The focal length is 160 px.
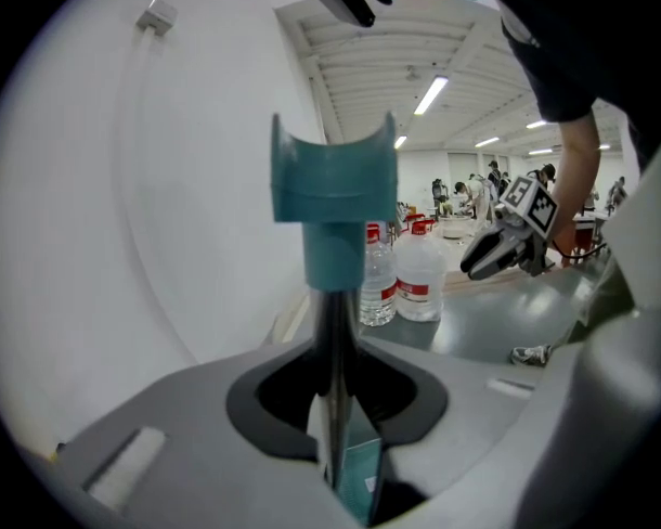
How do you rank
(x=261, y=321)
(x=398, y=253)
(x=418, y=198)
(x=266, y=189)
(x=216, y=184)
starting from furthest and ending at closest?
(x=418, y=198) > (x=398, y=253) > (x=266, y=189) > (x=261, y=321) > (x=216, y=184)

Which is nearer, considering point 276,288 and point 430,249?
point 276,288

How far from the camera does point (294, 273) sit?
2.204ft

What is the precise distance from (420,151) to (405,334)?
540.5cm

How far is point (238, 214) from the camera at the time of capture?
385mm

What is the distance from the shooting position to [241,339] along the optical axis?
35.0 centimetres

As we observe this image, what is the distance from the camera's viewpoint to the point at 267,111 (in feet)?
1.665

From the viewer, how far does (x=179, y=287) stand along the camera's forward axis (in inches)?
8.75

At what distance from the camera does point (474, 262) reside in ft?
0.814

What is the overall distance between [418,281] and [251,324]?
719mm

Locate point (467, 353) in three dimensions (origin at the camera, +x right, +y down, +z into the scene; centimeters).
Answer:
(62.1, 41.1, 57.0)

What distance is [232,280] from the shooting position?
35.1 centimetres

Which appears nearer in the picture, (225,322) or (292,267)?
(225,322)

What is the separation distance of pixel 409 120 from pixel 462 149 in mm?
2616

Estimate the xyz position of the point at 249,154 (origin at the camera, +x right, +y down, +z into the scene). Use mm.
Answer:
(-253, -344, 424)

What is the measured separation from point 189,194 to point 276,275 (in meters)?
0.357

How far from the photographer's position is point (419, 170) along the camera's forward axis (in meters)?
4.196
